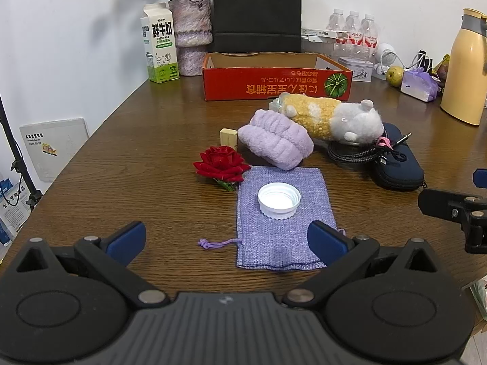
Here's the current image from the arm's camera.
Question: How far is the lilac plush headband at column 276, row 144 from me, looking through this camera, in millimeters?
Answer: Depth: 279 mm.

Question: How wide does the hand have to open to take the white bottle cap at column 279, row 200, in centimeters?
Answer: About 4.2 cm.

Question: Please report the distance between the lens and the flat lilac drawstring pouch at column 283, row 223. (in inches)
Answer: I'd estimate 9.0 in.

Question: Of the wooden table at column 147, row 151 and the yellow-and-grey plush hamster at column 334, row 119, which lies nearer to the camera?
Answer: Closer: the yellow-and-grey plush hamster

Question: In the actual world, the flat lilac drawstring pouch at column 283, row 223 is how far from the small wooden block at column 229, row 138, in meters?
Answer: About 0.143 m, straight-line.

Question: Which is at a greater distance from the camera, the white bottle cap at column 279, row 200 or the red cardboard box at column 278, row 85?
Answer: That would be the red cardboard box.

